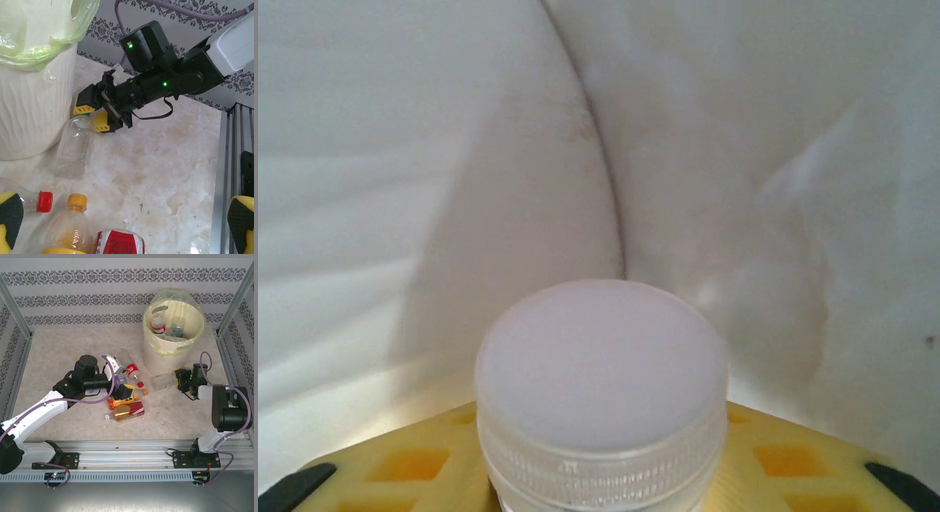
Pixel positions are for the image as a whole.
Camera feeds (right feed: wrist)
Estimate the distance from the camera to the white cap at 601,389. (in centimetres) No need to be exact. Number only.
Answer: 6
